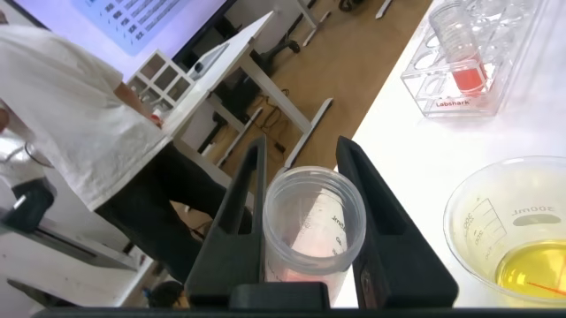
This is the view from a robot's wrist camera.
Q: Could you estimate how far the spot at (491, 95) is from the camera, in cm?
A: 32.1 cm
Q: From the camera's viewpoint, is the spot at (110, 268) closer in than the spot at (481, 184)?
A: nope
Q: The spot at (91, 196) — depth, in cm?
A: 87.9 cm
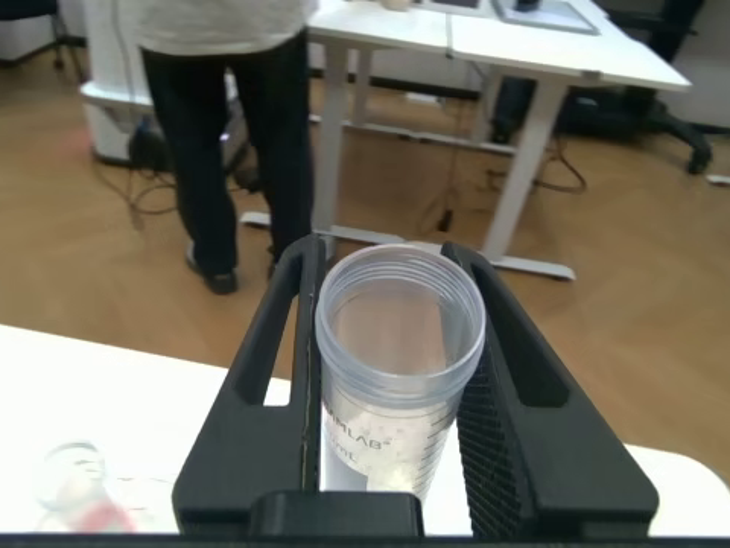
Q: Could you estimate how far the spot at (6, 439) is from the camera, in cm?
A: 33.8 cm
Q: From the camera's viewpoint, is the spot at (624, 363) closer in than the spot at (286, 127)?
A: nope
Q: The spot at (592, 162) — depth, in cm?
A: 252.9 cm
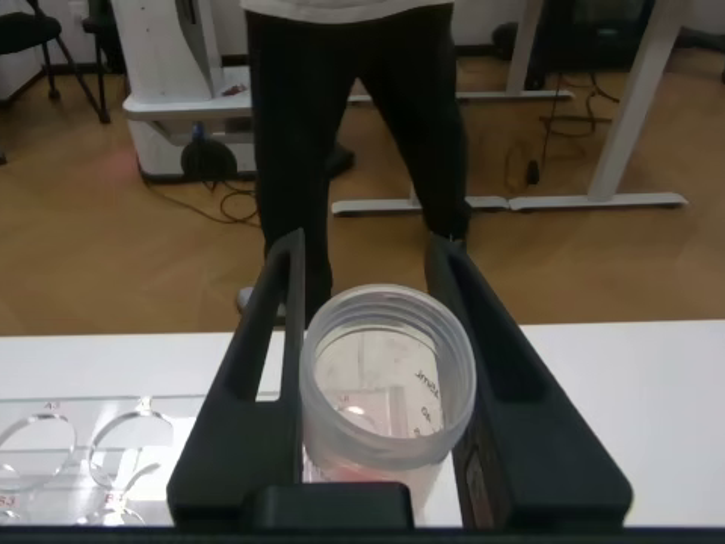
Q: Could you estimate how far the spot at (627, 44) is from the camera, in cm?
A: 261.8 cm
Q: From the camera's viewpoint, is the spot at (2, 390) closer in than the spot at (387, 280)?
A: yep
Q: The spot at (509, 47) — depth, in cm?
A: 287.5 cm
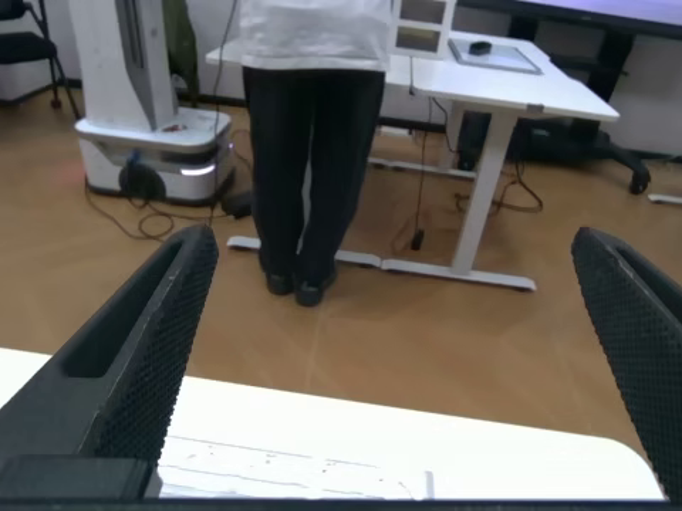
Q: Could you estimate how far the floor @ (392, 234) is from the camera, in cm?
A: 199.6 cm
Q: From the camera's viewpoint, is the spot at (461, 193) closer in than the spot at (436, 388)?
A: nope
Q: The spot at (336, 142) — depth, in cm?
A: 124.0 cm
